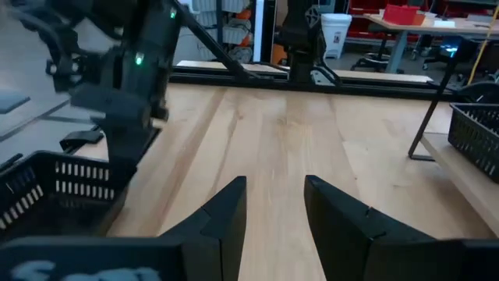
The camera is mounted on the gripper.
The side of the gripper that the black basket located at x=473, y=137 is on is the right.
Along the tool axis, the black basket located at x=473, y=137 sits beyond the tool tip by 184mm.
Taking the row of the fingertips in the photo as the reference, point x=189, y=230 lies below it.
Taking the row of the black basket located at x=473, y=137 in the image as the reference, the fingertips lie below it.
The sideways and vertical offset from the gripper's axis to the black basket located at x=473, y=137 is 254mm right and 44mm down.
